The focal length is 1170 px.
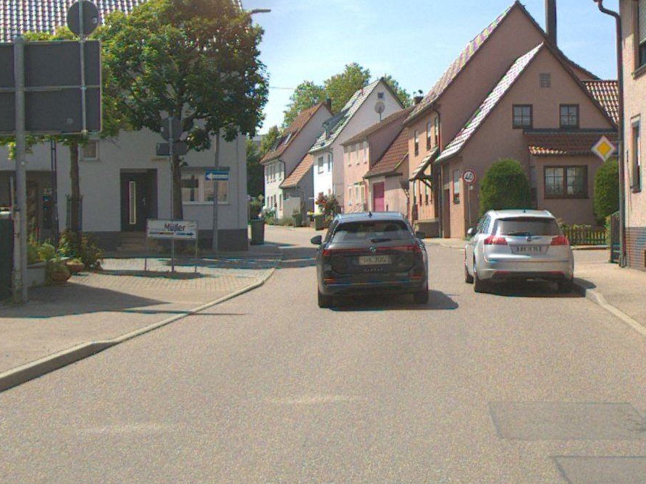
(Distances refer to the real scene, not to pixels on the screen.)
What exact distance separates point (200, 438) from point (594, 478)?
2821 millimetres

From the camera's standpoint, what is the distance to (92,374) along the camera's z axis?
12.1 meters

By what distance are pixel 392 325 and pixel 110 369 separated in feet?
13.7

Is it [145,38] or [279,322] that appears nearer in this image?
[279,322]

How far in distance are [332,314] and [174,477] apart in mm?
10247

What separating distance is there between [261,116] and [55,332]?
24.0 m

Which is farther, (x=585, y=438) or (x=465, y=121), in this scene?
(x=465, y=121)

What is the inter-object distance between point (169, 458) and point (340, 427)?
4.09 feet

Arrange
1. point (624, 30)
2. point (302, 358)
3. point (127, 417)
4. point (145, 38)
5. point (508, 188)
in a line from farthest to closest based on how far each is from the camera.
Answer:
point (508, 188) → point (145, 38) → point (624, 30) → point (302, 358) → point (127, 417)

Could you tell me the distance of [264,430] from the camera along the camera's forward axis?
832 centimetres

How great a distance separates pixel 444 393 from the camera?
9.67 meters

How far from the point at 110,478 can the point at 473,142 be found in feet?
144

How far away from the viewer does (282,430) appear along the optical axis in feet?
27.1

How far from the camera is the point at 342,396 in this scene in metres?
9.57

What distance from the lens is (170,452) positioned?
25.6 ft

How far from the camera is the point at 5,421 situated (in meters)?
9.66

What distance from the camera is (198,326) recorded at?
16.5 metres

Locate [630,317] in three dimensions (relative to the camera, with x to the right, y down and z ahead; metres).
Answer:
(4.19, 0.99, 15.66)

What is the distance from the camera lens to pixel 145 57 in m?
35.0

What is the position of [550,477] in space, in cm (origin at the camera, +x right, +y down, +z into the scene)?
(131, 130, 670)

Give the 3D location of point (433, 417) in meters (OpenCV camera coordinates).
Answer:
(0.81, 1.22, 8.55)

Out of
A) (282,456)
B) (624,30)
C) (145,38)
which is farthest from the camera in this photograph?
(145,38)
